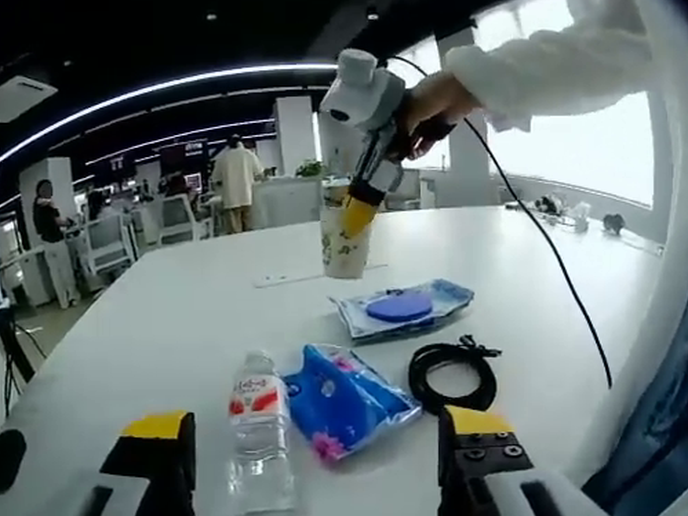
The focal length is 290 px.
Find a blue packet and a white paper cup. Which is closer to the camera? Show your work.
Blue packet: pixel (342, 404), depth ~ 26.0 cm
White paper cup: pixel (345, 254), depth ~ 33.5 cm
Compare the depths: 26.0 < 33.5
Closer: blue packet
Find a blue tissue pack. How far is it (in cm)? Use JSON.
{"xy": [450, 298], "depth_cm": 43.6}
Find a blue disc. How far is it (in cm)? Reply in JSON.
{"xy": [404, 308], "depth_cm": 42.8}
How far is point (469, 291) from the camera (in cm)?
41.4
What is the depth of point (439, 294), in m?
0.460
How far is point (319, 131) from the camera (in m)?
5.766
